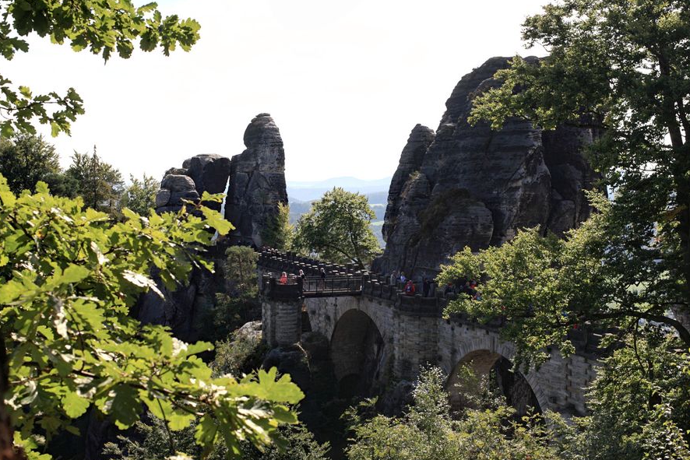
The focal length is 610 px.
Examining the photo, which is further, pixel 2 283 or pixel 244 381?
pixel 2 283

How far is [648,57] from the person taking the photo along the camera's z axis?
564 inches

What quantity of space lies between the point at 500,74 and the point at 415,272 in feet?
80.6

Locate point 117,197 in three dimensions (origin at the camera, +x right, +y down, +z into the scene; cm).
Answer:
(-2079, -298, 5553)

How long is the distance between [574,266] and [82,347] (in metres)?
13.6

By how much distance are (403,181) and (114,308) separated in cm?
4670

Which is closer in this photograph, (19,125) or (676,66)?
(19,125)

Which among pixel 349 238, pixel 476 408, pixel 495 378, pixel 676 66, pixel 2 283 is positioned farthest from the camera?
pixel 349 238

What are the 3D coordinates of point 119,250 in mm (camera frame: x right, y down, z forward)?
(-1650, 148, 4448)

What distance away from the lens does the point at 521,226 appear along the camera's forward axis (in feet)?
127

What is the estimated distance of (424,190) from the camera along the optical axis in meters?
44.1

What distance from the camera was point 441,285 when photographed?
28.0 metres

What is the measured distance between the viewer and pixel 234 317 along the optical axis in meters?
45.8

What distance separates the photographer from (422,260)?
134 ft

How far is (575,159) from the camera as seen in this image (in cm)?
4130

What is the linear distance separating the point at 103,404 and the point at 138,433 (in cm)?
3111

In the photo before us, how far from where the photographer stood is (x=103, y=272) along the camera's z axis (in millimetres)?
4006

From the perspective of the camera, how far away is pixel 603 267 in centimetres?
1424

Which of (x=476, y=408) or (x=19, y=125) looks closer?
(x=19, y=125)

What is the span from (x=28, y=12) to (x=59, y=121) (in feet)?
4.27

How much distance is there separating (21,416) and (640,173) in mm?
13318

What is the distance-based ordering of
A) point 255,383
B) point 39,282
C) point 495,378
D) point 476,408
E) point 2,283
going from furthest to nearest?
point 495,378 > point 476,408 > point 2,283 > point 39,282 > point 255,383

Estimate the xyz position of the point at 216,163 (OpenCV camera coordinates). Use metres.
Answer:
(-13.29, -6.90, 63.03)
